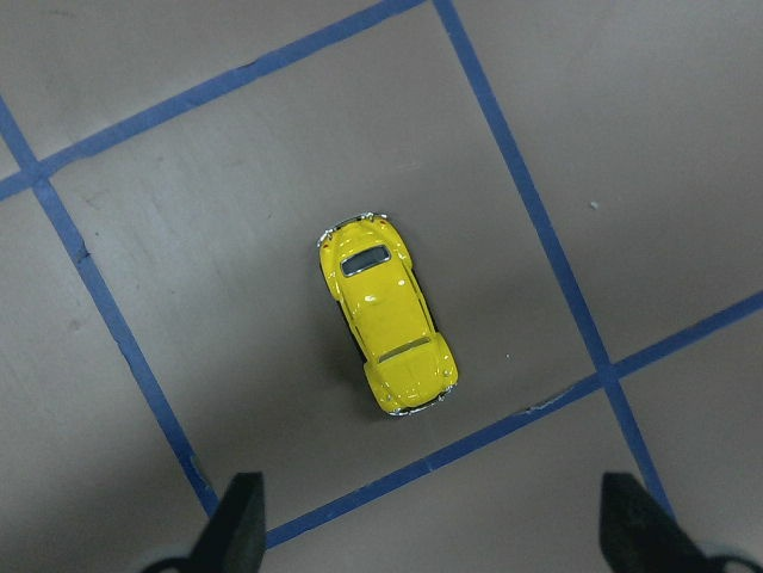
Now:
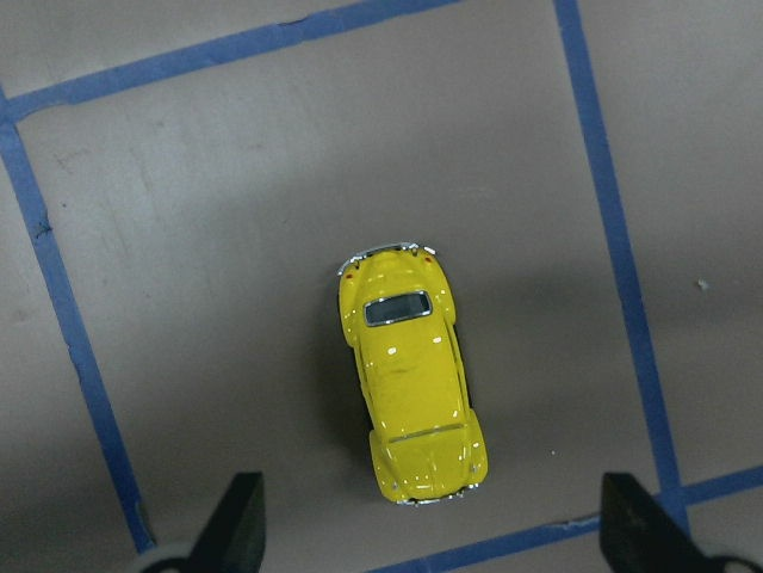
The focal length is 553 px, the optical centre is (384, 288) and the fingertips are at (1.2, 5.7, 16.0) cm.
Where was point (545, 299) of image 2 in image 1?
[478, 238]
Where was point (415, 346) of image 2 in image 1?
[383, 286]
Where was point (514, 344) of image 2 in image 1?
[462, 278]
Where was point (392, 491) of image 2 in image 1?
[389, 403]
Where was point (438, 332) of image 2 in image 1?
[400, 275]
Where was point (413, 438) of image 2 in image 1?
[395, 356]
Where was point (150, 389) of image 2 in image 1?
[187, 364]
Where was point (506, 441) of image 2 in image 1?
[470, 353]
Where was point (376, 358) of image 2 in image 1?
[356, 300]
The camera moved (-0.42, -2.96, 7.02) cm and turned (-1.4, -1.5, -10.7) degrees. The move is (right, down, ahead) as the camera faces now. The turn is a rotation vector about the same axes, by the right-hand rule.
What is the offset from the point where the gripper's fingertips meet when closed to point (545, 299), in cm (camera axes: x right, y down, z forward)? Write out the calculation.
In image 1: (478, 238)
Lens distortion: small
With the camera's turn undone = (478, 238) rotated by (1.4, 1.5, 10.7) degrees = (502, 244)
Parallax in y = 244 - 299 = -55 px
Pixels from centre = 244 - 288 = -44 px
Depth = (focal length * move down - pixels from centre * move ahead) / parallax = (553 * (-2.96) - (-44) * 7.02) / (-55) = (-1636.88 - (-308.88)) / (-55) = -1328 / (-55) = 24.1 cm
Right of the camera = (x - centre x) * depth / focal length = (545 - 384) * 24.1 / 553 = 7.0 cm
Down from the camera = (y - centre y) * depth / focal length = (299 - 288) * 24.1 / 553 = 0.5 cm
Offset = (right, down, depth) - fingertips = (7.0, 0.5, 24.1) - (1.2, 5.7, 16.0) = (5.8, -5.2, 8.1) cm
Would the fingertips close on that exact spot? no
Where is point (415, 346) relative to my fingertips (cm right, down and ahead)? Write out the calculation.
In image 1: (383, 286)
Lens distortion: small
With the camera's turn undone = (383, 286) rotated by (1.4, 1.5, 10.7) degrees = (399, 274)
Parallax in y = 274 - 346 = -72 px
Pixels from centre = 274 - 288 = -14 px
Depth = (focal length * move down - pixels from centre * move ahead) / parallax = (553 * (-2.96) - (-14) * 7.02) / (-72) = (-1636.88 - (-98.28)) / (-72) = -1538.6 / (-72) = 21.4 cm
Right of the camera = (x - centre x) * depth / focal length = (415 - 384) * 21.4 / 553 = 1.2 cm
Down from the camera = (y - centre y) * depth / focal length = (346 - 288) * 21.4 / 553 = 2.2 cm
Offset = (right, down, depth) - fingertips = (1.2, 2.2, 21.4) - (1.2, 5.7, 16.0) = (0.0, -3.5, 5.4) cm
Would the fingertips close on that exact spot? no
